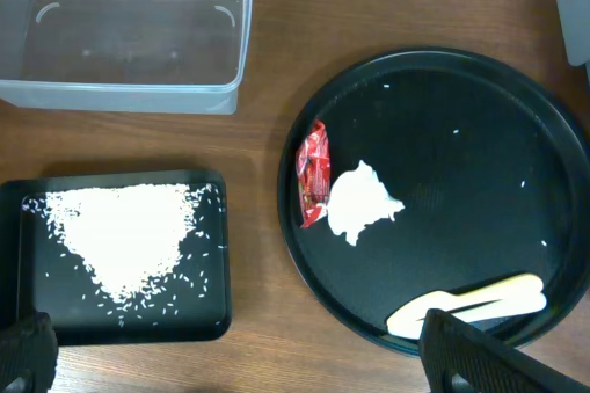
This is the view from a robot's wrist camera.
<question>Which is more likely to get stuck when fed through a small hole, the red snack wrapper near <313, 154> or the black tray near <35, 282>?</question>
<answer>The black tray.</answer>
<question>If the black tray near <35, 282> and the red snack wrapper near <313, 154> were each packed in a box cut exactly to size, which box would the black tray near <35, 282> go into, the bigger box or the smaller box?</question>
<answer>The bigger box.</answer>
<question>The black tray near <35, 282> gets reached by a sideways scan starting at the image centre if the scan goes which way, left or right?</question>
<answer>Left.</answer>
